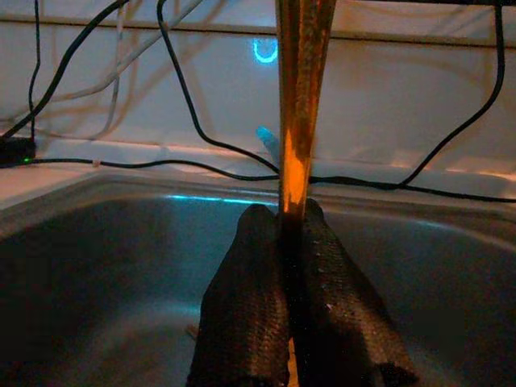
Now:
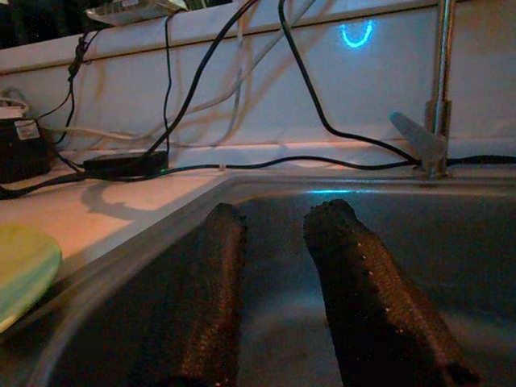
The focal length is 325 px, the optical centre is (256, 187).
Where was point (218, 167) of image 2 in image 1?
[90, 162]
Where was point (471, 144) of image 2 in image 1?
[333, 166]
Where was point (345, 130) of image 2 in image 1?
[222, 139]
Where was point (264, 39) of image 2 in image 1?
[146, 35]
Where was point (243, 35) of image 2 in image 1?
[126, 27]
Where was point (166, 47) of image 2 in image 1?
[36, 22]
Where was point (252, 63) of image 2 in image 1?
[130, 58]
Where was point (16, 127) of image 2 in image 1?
out of view
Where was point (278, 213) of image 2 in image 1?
[143, 216]
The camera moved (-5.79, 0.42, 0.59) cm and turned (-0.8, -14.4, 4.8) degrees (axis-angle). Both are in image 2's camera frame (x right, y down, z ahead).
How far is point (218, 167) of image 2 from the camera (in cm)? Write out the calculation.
Match in image 1: (90, 162)
Lens distortion: small
Without the rotation = (90, 162) rotated by (0.8, 14.4, -4.8) degrees = (181, 169)
Shift in x = 181 - 218 = -37 px
Pixels from centre = 181 - 256 = -75 px
Depth = (focal length · move right - pixels from centre · move ahead) / shift = (325 · (-5.79) - (-75) · 0.59) / (-37) = (-1881.75 - (-44.25)) / (-37) = -1837.5 / (-37) = 49.7 cm
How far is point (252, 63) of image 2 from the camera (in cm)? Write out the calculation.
Match in image 1: (130, 58)
Lens distortion: small
Without the rotation = (130, 58) rotated by (0.8, 14.4, -4.8) degrees = (207, 68)
Shift in x = 207 - 252 = -45 px
Pixels from centre = 207 - 256 = -49 px
Depth = (focal length · move right - pixels from centre · move ahead) / shift = (325 · (-5.79) - (-49) · 0.59) / (-45) = (-1881.75 - (-28.91)) / (-45) = -1852.84 / (-45) = 41.2 cm
